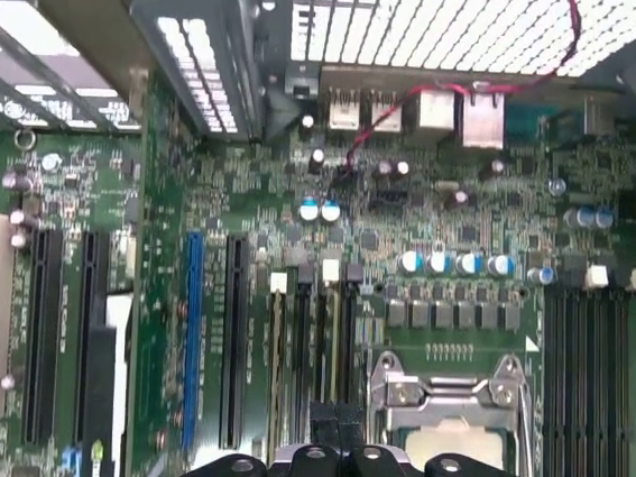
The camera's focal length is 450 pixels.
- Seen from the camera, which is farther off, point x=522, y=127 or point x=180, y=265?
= point x=522, y=127
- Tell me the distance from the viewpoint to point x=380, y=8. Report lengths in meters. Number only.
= 0.132
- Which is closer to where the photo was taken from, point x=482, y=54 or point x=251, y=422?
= point x=482, y=54
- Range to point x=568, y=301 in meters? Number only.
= 0.202
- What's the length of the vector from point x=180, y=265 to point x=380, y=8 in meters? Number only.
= 0.110
